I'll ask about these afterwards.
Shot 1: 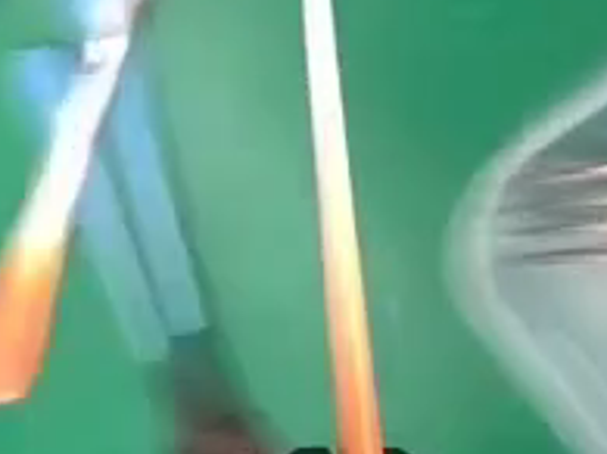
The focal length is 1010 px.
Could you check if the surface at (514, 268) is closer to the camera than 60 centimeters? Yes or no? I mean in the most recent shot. Yes
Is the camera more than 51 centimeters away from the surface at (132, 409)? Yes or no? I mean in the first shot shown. No
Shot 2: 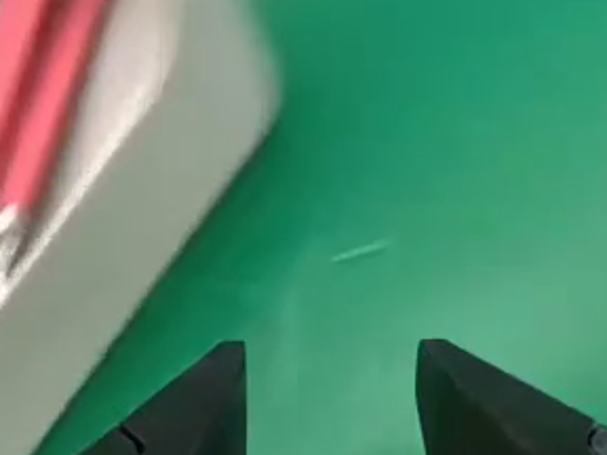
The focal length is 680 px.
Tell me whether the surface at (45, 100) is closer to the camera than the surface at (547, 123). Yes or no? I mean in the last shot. No
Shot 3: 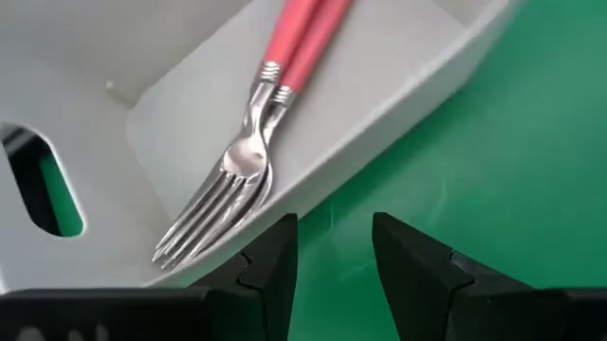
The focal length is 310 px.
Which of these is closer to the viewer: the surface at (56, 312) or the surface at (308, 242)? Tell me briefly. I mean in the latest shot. The surface at (56, 312), it seems.
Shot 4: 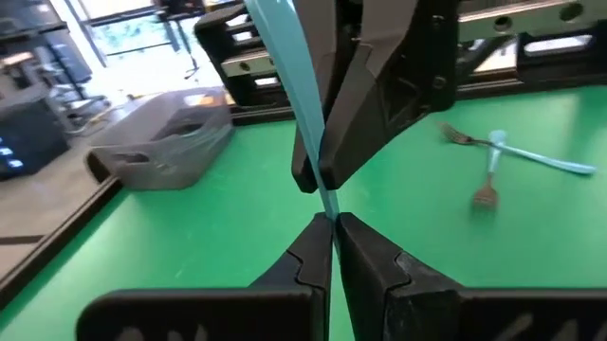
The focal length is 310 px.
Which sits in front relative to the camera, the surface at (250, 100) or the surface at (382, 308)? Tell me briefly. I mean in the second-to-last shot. The surface at (382, 308), by the look of it.
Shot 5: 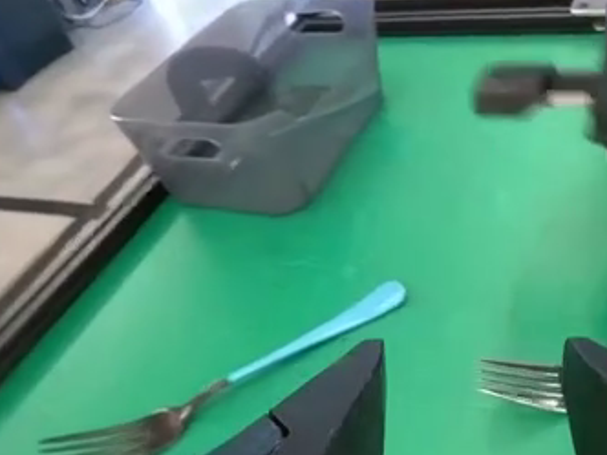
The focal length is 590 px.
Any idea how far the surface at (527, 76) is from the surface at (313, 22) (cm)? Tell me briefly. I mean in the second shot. roughly 7.4 centimeters
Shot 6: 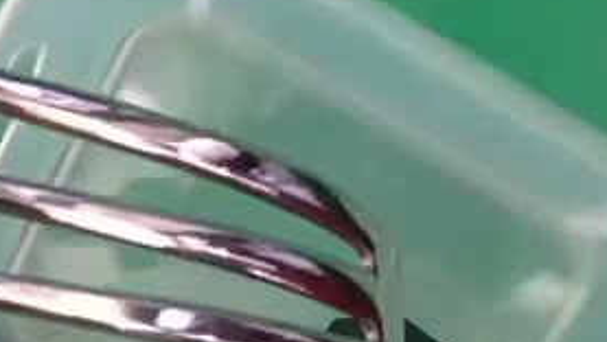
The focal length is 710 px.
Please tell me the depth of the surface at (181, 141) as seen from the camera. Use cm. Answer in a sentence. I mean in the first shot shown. That's 28.8 centimeters.
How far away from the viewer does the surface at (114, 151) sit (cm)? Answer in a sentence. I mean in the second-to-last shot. The depth is 247.5 centimeters.
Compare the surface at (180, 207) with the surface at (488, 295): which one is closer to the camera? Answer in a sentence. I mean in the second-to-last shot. It's the surface at (488, 295).
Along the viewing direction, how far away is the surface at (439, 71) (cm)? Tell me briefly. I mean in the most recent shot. Looks like 24.1 centimeters.
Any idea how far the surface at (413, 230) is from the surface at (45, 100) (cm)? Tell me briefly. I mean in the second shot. Estimated: 13.9 centimeters.
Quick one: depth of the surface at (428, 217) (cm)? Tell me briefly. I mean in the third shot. Estimated at 13.9 centimeters.
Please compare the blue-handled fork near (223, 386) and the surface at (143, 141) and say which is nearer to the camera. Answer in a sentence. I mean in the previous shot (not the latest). The blue-handled fork near (223, 386) is closer to the camera.
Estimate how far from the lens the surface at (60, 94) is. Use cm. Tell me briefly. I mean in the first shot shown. About 28.7 centimeters from the camera.
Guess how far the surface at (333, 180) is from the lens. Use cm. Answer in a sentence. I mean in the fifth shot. That's 45.8 centimeters.
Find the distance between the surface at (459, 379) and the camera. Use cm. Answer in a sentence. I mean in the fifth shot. It's 29.2 centimeters away.
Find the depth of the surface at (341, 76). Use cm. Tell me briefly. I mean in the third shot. Looks like 16.4 centimeters.
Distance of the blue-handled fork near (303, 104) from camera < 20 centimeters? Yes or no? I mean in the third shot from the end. Yes
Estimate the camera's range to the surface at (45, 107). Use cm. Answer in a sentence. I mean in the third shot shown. That's 14.5 centimeters.
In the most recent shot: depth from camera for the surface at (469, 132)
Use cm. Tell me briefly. Estimated at 24.4 centimeters.
